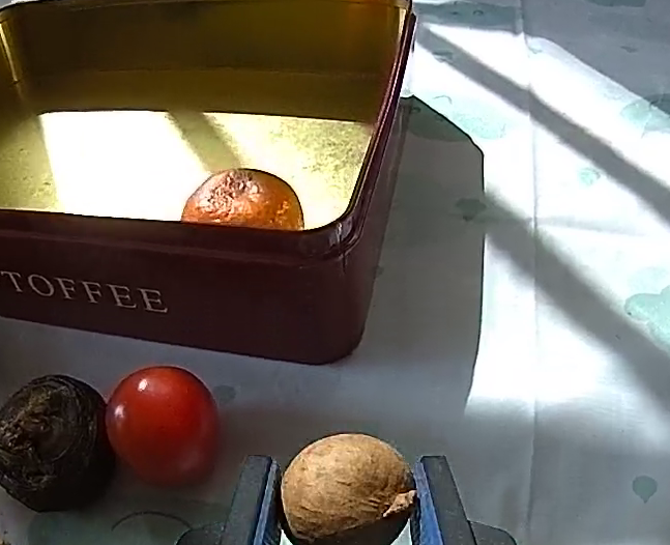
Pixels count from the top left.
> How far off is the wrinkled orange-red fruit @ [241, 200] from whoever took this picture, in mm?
195
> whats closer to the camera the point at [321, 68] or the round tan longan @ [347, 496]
round tan longan @ [347, 496]
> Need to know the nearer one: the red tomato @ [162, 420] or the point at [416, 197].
red tomato @ [162, 420]
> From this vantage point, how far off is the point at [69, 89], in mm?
322
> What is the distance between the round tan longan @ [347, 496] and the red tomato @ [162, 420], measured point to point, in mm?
64
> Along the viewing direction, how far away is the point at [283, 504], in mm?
109
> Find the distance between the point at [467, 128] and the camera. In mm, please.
280
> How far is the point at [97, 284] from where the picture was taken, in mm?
183
